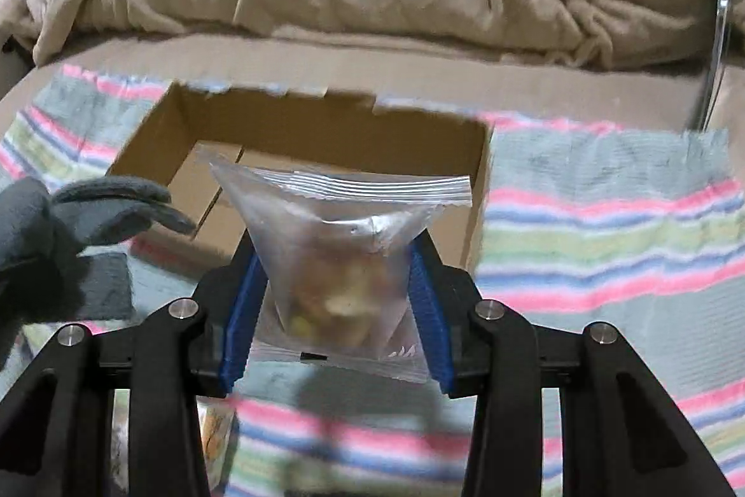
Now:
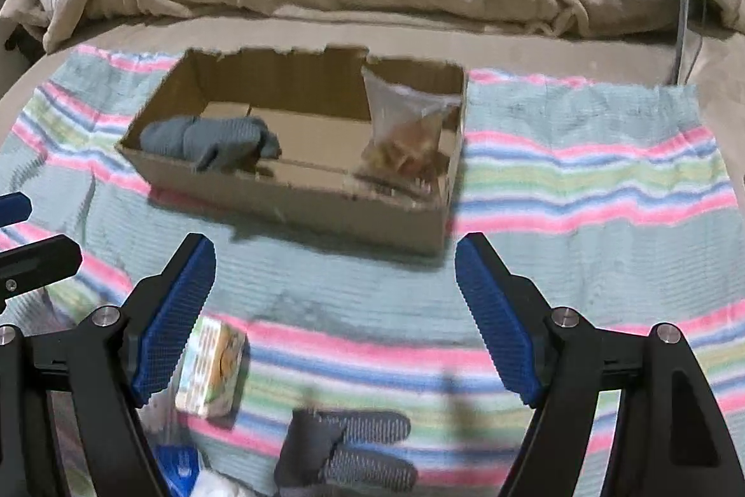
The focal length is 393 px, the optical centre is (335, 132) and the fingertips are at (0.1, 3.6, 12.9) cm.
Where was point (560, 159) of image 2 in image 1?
[584, 219]
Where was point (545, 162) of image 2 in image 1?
[568, 225]
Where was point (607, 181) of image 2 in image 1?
[634, 245]
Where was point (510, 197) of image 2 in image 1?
[531, 269]
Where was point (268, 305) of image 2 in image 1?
[259, 384]
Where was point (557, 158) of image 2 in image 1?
[580, 219]
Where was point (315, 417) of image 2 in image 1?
out of view
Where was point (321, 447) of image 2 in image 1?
out of view
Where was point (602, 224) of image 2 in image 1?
[628, 300]
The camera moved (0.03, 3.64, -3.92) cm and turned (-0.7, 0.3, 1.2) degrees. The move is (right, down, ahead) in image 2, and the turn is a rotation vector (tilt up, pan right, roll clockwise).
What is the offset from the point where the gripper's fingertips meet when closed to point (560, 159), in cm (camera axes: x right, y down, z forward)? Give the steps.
In image 1: (584, 219)
Lens distortion: too large to triangulate
Depth ~ 29.2 cm
Right of the camera ~ 19.0 cm
Down from the camera ~ 2.3 cm
From the fingertips = (right, down, depth) - fingertips = (19.0, 2.3, 29.2) - (0.1, 3.6, 12.9) = (18.9, -1.3, 16.3) cm
Would the fingertips close on that exact spot? no
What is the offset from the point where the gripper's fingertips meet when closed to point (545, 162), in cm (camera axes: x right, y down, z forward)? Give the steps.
In image 1: (568, 225)
Lens distortion: too large to triangulate
Depth ~ 28.1 cm
Right of the camera ~ 16.8 cm
Down from the camera ~ 2.4 cm
From the fingertips = (right, down, depth) - fingertips = (16.8, 2.4, 28.1) - (0.1, 3.6, 12.9) = (16.7, -1.2, 15.2) cm
Would the fingertips close on that exact spot? no
